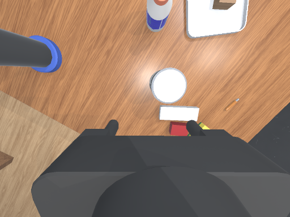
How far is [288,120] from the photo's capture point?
45.4cm

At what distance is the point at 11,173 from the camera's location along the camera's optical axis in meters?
1.20

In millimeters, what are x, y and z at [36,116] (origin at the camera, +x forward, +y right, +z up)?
(1027, -964, -68)

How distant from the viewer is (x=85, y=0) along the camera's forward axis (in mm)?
286

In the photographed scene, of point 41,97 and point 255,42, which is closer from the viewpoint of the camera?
point 255,42

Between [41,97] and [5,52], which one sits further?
[41,97]

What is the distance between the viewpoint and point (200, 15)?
0.961 feet

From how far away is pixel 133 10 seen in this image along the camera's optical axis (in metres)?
0.29

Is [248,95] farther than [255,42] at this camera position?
Yes

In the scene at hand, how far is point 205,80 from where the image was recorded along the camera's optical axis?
340 millimetres

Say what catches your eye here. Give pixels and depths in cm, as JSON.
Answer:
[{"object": "plug", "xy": [231, 104], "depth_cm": 35.1}, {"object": "bottle", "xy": [157, 13], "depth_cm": 22.3}, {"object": "tray", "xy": [214, 19], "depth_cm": 29.5}, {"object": "block", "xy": [178, 113], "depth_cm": 34.3}, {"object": "can", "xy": [168, 85], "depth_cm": 23.5}]

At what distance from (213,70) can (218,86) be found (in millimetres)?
53

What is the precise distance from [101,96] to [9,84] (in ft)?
0.88

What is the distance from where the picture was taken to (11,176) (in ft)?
3.97

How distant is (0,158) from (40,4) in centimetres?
152.9

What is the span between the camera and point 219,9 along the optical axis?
0.951ft

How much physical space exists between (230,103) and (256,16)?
0.23m

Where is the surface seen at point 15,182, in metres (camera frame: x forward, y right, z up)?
(1.232, -1.379, -0.794)
